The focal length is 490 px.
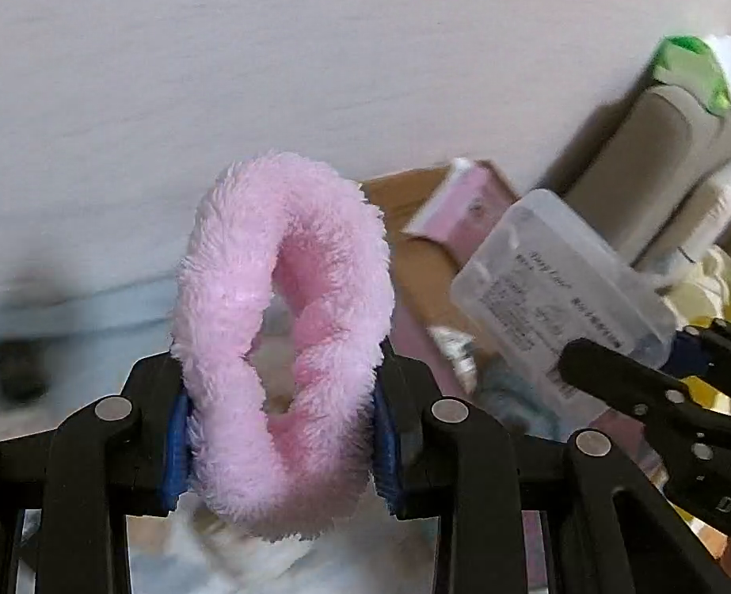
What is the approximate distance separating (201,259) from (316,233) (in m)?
0.025

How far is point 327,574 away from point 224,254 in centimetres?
26.8

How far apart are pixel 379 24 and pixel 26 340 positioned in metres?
0.304

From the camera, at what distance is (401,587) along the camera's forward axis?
0.293m

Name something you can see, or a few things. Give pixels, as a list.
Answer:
- fluffy pink hair band [283, 345]

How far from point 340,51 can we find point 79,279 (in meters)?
0.225

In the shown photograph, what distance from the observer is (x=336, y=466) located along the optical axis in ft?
0.306

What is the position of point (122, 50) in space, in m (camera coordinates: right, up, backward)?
(-0.106, 0.108, -0.177)

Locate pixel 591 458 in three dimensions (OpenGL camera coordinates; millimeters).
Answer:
(38, -28, -73)

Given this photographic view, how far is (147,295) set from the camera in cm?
34.0

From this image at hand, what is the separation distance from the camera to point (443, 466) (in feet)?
0.260

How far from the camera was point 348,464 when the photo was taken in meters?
0.095

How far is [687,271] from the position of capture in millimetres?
732

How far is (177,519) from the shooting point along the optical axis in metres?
0.268

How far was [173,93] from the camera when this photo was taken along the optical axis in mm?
213

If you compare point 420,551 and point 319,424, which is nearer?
point 319,424

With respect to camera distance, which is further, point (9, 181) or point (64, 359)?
point (64, 359)

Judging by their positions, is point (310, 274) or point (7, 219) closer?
point (310, 274)
